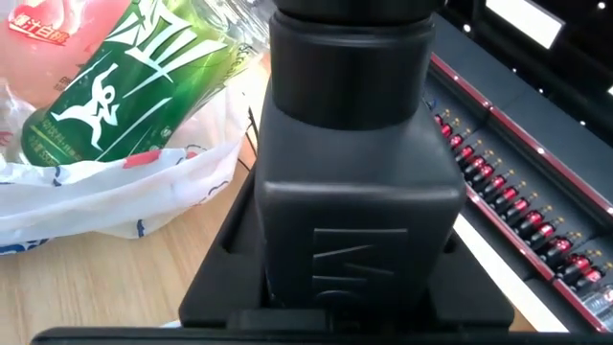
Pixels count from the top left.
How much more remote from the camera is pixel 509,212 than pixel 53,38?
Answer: approx. 1655 millimeters
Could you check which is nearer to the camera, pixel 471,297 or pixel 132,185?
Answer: pixel 471,297
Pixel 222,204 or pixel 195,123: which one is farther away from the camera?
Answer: pixel 222,204
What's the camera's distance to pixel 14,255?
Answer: approx. 151 millimeters
